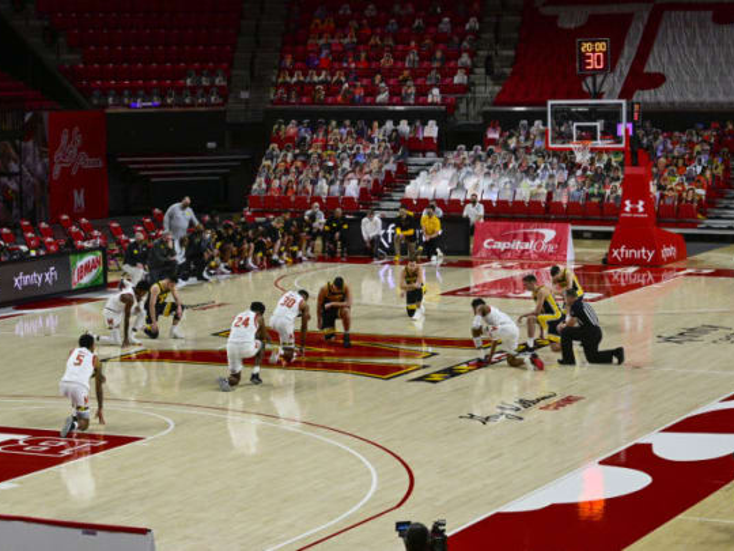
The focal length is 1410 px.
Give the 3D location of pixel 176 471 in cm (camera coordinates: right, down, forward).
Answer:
(-210, 215, 1560)

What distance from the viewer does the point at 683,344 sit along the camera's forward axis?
22.8 metres

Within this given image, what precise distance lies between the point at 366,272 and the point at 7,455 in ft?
56.1

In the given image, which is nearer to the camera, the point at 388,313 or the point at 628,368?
the point at 628,368

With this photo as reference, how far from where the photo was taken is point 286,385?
20.2 meters

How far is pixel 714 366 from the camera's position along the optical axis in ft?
68.7

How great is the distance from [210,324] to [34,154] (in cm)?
1787

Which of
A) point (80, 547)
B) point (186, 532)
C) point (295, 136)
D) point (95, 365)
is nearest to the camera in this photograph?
point (80, 547)

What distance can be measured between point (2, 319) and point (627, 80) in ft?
81.4

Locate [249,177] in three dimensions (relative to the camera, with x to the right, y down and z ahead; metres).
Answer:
(-4.00, -3.33, 48.14)

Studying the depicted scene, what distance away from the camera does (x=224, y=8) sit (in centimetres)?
5063

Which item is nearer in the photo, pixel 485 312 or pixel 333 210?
pixel 485 312

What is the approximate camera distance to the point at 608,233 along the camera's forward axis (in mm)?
38947

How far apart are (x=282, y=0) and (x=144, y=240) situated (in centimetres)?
2256

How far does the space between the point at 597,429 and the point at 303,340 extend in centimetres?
596

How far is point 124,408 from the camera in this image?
1889 centimetres

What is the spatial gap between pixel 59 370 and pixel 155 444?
204 inches

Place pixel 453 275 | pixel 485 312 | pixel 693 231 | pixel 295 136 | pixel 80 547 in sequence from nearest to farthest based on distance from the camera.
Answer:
pixel 80 547 → pixel 485 312 → pixel 453 275 → pixel 693 231 → pixel 295 136

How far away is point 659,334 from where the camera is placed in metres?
23.9

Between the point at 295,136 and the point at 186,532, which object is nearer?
the point at 186,532

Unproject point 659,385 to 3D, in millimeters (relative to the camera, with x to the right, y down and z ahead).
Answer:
(4092, 1538, 19679)

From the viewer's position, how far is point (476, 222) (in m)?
35.9

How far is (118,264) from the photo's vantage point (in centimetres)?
3377
